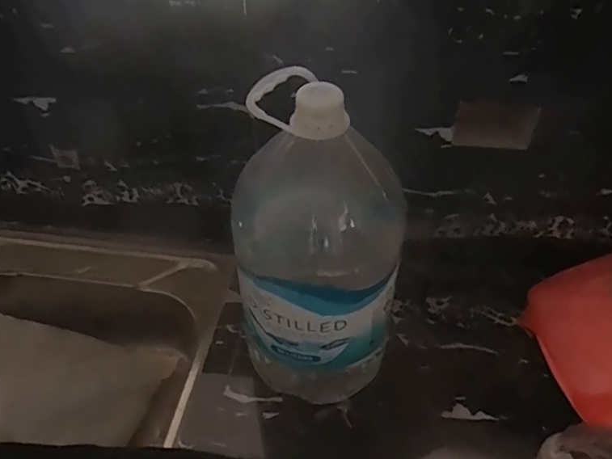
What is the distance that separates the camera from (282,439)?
0.729 metres

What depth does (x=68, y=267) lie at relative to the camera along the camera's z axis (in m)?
0.956

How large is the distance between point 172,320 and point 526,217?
64.0 centimetres

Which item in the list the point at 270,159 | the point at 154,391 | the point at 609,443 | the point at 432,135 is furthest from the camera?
the point at 154,391

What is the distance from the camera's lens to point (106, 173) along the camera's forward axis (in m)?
0.909

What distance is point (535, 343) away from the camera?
79.0 centimetres

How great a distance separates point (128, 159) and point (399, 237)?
51.1 centimetres

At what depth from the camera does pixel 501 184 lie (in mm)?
781

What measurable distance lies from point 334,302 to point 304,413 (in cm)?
25.4

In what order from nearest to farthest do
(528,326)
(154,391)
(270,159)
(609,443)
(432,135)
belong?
(270,159)
(609,443)
(432,135)
(528,326)
(154,391)

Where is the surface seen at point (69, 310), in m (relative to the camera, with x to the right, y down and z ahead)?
(-0.449, 0.155, 1.018)

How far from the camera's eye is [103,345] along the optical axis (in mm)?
997

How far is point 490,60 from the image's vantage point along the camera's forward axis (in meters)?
0.651

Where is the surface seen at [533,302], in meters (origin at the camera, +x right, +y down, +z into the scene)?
(0.354, 0.114, 0.822)

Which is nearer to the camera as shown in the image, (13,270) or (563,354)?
(563,354)

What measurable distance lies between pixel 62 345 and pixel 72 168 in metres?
0.335

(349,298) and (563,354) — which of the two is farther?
(563,354)

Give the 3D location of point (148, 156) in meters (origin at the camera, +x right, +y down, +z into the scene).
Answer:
(-0.258, -0.120, 0.876)

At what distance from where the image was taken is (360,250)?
0.553 metres

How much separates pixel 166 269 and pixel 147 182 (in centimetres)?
16.1

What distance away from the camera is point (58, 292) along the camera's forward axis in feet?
3.254

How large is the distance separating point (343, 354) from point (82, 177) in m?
0.572

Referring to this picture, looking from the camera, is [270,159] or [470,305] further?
[470,305]
